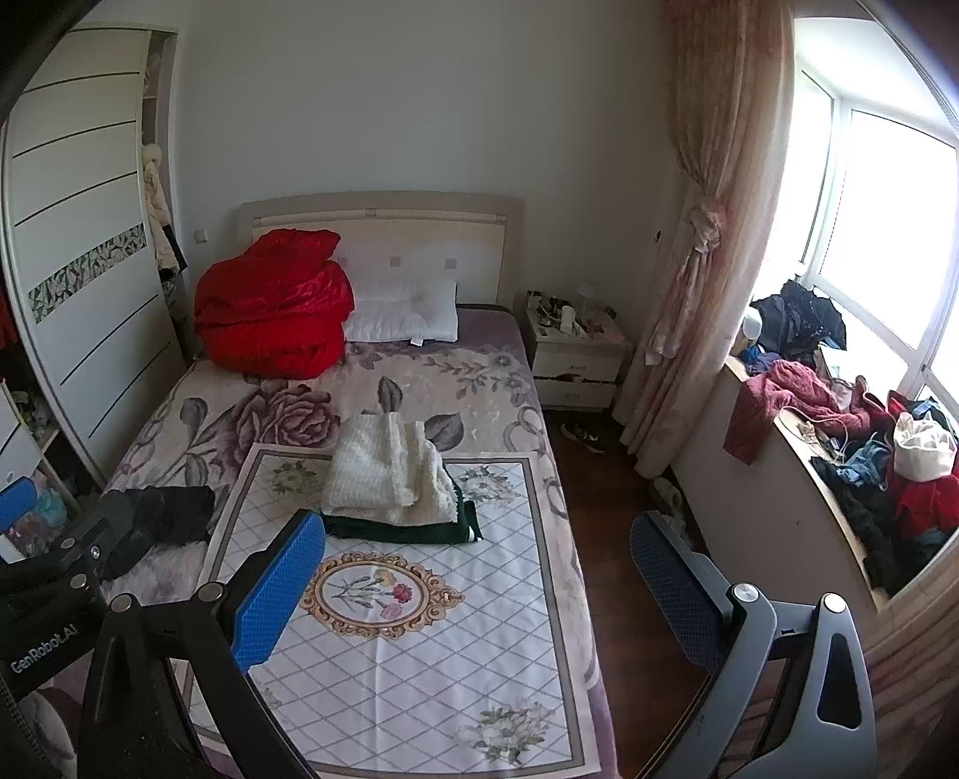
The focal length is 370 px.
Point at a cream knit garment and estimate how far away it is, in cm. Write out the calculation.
Position in the image: (388, 474)
Opposite edges: (332, 458), (448, 477)
Size in the image = √((448 − 332)² + (477 − 458)²) = 118 px
Actual size ≈ 31.0 cm
Distance from the camera = focal length × actual size / size in the image = 370 × 31.0 / 118 = 97.2 cm
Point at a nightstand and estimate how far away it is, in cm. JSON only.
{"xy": [574, 369], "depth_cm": 200.2}
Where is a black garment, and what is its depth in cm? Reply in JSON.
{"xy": [787, 317], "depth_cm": 124.5}
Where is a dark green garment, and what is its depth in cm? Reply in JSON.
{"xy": [461, 531], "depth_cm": 93.1}
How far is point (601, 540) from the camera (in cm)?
150.4
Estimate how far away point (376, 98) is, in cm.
133.1
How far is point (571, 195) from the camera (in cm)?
173.5
